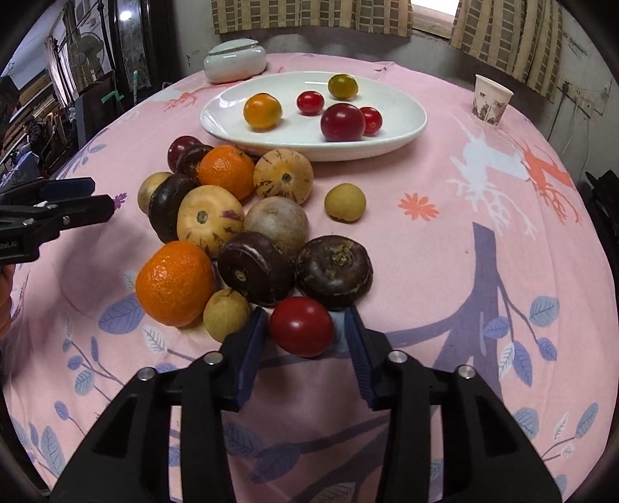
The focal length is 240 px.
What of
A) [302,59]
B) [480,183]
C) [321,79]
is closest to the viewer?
[480,183]

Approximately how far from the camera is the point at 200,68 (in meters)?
1.007

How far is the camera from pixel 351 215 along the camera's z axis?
0.511 feet

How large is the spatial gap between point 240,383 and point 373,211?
144mm

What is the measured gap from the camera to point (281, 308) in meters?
0.108

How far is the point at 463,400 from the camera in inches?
2.02

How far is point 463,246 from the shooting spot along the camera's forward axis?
0.149 metres

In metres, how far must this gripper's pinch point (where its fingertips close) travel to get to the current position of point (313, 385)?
0.038

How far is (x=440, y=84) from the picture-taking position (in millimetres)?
371

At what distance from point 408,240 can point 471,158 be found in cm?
16.9

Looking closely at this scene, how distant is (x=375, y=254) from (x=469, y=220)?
0.096 meters

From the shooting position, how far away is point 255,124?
0.216 meters

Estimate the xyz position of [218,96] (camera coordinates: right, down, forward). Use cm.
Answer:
(-11.4, -20.1, 24.3)

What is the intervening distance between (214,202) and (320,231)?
2.80 inches

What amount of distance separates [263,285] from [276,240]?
0.092 ft

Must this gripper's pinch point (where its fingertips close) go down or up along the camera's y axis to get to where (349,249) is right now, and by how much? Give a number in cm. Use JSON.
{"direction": "up", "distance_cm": 3.8}

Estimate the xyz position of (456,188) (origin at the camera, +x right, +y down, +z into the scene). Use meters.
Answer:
(0.140, -0.060, 0.184)

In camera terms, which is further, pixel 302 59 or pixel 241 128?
pixel 302 59

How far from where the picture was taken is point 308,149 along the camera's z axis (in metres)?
0.158

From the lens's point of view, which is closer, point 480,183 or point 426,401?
point 426,401

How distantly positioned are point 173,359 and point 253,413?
55 mm

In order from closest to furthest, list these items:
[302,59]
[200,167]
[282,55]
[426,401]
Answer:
[426,401] < [200,167] < [302,59] < [282,55]

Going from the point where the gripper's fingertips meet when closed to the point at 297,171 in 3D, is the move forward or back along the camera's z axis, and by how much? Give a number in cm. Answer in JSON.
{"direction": "forward", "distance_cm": 2.0}

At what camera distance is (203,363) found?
72 mm

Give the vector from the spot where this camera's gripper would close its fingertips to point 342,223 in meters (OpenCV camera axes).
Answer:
(0.024, -0.057, 0.034)

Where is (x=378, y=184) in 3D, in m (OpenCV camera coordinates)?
(0.060, -0.056, 0.185)

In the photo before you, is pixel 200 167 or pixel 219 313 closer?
pixel 219 313
